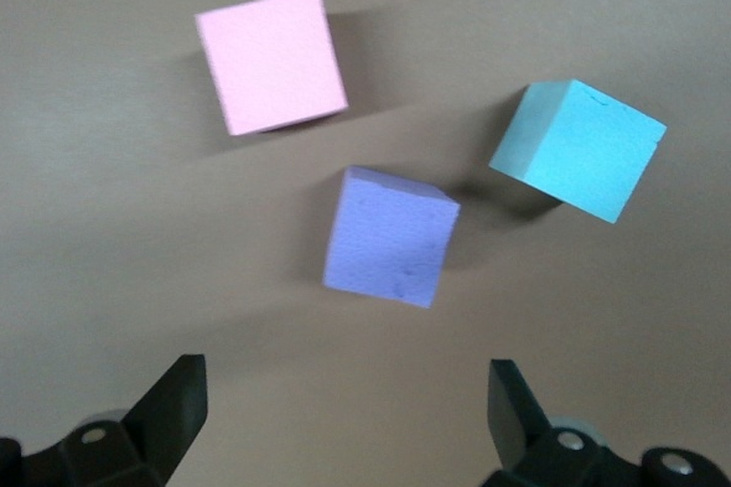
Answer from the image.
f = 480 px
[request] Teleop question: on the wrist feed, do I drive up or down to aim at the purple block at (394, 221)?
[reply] up
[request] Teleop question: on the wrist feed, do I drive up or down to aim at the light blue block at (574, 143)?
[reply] up
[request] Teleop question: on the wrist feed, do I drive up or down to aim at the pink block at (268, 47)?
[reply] up
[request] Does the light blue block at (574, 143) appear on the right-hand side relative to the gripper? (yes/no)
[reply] Yes.
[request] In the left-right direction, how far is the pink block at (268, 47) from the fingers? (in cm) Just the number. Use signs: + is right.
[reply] -4.3
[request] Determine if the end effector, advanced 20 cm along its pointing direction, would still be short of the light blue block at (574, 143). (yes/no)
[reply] No.
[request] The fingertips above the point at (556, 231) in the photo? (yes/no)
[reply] No.
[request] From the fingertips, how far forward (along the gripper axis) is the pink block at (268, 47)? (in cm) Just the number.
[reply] 8.0
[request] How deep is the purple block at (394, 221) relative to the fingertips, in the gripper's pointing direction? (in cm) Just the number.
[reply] 9.0
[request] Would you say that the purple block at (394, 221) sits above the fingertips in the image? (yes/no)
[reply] Yes.
